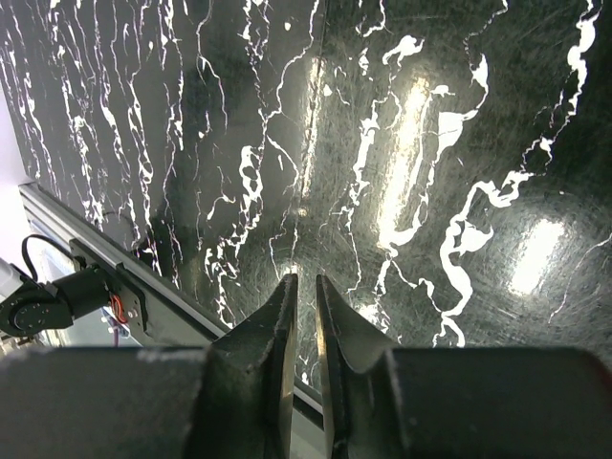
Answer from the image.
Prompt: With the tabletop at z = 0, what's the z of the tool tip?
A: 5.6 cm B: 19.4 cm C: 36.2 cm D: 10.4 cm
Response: D

